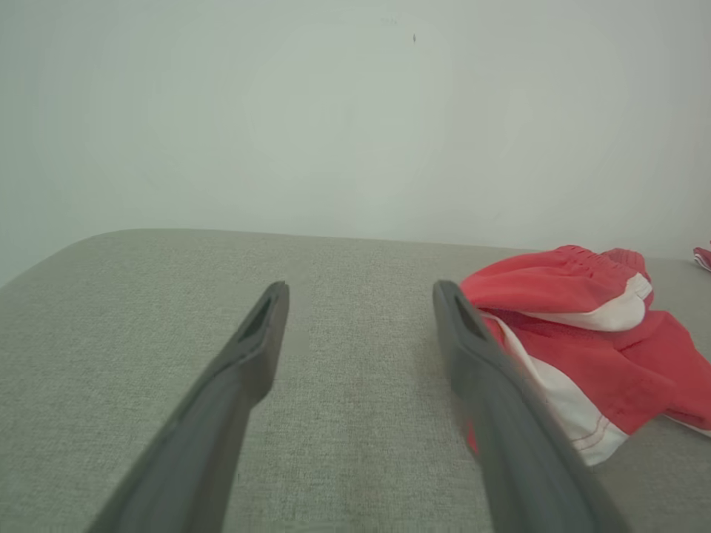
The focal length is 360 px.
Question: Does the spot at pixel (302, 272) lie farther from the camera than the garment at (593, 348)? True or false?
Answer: True.

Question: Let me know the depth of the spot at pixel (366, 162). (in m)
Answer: 0.578 metres.

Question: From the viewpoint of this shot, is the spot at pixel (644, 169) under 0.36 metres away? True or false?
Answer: False.

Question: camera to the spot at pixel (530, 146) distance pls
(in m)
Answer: 0.573 metres.

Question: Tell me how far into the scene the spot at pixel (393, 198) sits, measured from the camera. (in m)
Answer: 0.604 metres.

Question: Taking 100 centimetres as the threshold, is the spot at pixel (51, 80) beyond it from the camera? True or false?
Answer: False.

